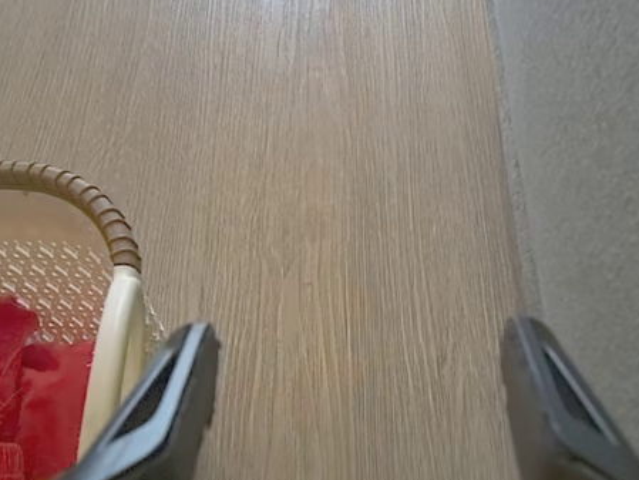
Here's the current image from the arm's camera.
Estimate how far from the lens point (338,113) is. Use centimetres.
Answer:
49.6 centimetres
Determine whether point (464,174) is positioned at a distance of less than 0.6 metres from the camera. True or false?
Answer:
true
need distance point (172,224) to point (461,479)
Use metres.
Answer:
0.239 metres
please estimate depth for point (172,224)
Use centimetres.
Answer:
46.8 centimetres
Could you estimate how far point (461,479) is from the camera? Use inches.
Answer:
14.5 inches
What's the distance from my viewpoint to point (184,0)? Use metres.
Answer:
0.573 metres
